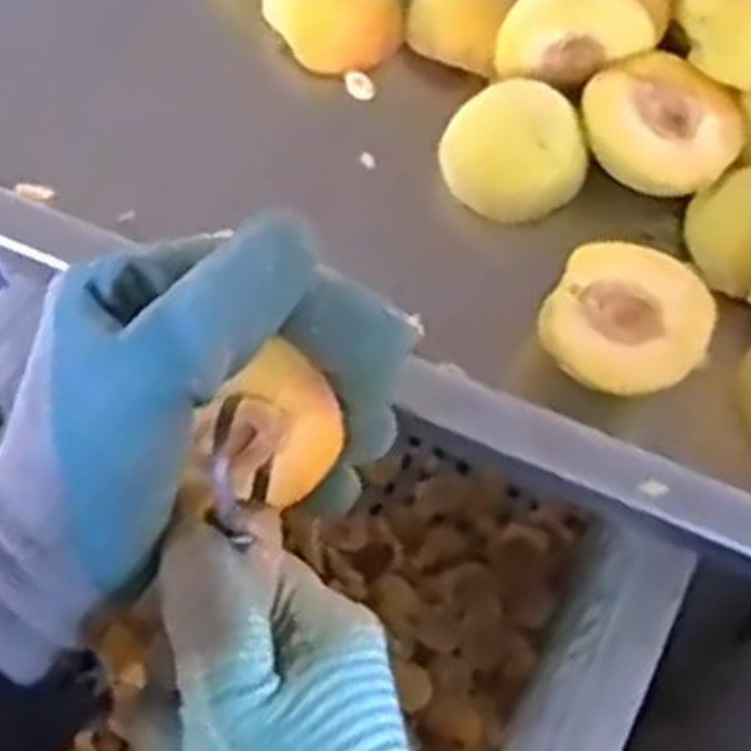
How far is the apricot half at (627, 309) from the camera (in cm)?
45.5
